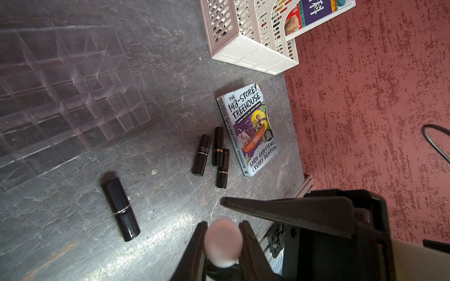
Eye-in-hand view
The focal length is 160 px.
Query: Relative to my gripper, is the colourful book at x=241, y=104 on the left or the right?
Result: Right.
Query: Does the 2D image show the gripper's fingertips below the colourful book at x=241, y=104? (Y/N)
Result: Y.
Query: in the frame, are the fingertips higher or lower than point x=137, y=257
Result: Higher.
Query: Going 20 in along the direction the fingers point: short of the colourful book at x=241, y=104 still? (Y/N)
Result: N.
